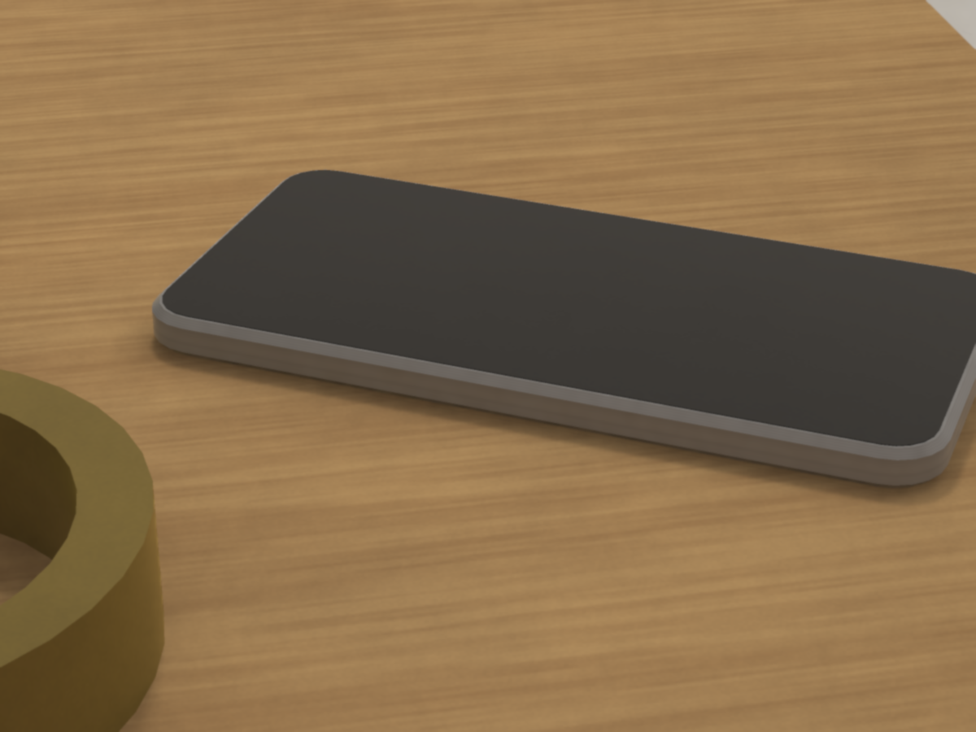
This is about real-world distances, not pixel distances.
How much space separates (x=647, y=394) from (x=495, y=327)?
3.6cm

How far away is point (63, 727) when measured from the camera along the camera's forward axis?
32.8 centimetres

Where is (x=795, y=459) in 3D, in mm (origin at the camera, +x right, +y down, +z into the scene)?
(52, 16, 400)

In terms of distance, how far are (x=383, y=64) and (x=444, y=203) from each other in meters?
0.097

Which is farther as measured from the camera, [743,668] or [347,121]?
[347,121]

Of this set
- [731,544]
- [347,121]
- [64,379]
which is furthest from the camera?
[347,121]

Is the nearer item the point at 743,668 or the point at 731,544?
the point at 743,668

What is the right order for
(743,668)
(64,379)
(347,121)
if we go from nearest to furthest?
(743,668)
(64,379)
(347,121)

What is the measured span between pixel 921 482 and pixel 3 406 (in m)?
0.153

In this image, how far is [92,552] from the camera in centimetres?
33.8

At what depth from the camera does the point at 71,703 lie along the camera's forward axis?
1.076ft

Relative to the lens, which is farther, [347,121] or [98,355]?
[347,121]

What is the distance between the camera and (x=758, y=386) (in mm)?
412

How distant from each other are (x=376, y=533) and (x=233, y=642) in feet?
0.120

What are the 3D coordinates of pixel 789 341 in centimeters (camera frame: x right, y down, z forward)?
(5.5, -0.4, 42.6)

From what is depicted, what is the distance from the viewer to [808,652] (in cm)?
35.7

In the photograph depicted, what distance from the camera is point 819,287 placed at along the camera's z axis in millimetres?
445

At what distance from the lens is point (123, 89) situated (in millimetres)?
552

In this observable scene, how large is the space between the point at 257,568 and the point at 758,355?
0.335ft

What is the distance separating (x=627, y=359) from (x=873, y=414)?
4.6 centimetres

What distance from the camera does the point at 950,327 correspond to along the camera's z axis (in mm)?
431

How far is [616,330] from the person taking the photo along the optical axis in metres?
0.430

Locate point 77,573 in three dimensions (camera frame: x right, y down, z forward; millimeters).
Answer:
(-58, 29, 334)
